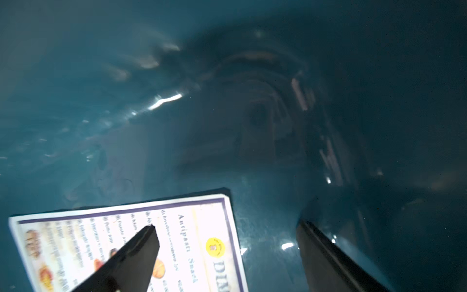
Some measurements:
Prompt: Which direction and how far sideways to align the fingertips with the curled menu at [67, 242]?
[a] 5.2 in left
[b] 5.2 in right
Response: [a]

Prompt: What depth would a depth sensor at the camera report for the curled menu at [67, 242]?
[a] 11.2 in
[b] 5.3 in
Response: [b]

